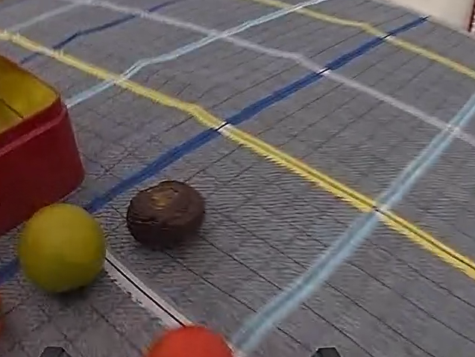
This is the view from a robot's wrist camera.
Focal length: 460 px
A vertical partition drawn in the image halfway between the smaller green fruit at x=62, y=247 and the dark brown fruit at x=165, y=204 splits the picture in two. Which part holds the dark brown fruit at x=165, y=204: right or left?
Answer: right
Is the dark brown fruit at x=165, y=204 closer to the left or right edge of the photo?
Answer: left
